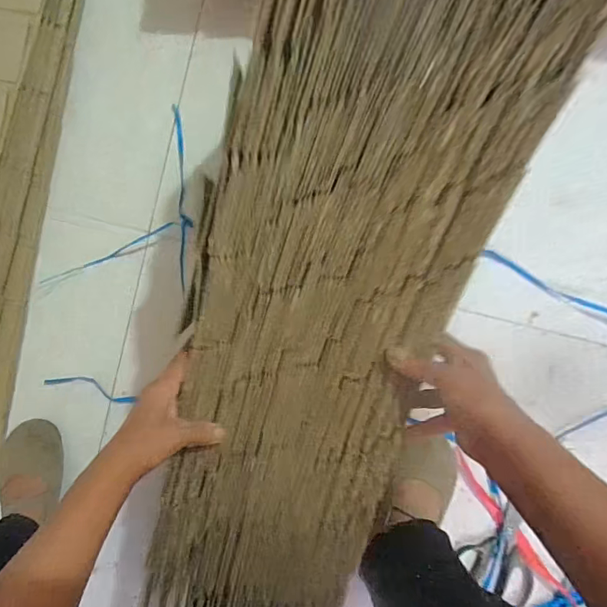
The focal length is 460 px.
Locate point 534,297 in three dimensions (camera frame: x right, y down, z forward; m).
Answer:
(0.288, 0.002, 0.683)

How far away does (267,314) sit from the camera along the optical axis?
437 millimetres

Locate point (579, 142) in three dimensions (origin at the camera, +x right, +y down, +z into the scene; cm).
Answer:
(35.8, -20.5, 75.9)

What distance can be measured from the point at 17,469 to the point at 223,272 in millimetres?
432

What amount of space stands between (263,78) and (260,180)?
0.076 metres

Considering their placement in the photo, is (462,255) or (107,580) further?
(107,580)

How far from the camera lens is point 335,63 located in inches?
16.92

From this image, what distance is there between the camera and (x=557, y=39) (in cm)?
45.1

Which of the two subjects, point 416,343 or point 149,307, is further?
point 149,307

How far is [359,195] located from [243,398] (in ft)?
0.689

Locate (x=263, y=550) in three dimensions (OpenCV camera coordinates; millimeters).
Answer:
(-41, 252, 439)

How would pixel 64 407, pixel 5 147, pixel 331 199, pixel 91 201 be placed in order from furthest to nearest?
pixel 91 201, pixel 64 407, pixel 5 147, pixel 331 199

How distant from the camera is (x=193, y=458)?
1.438 feet

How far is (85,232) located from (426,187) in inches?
17.71

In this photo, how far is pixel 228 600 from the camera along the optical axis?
1.461 feet

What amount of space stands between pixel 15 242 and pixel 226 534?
1.475 ft

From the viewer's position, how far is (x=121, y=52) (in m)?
0.634

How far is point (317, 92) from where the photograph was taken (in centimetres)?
42.8

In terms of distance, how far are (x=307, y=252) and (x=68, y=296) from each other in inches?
14.73

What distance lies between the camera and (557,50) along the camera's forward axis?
1.482 ft

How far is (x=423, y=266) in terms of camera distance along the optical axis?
44.9cm

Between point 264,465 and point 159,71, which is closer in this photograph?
point 264,465

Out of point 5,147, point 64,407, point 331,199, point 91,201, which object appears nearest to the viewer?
point 331,199
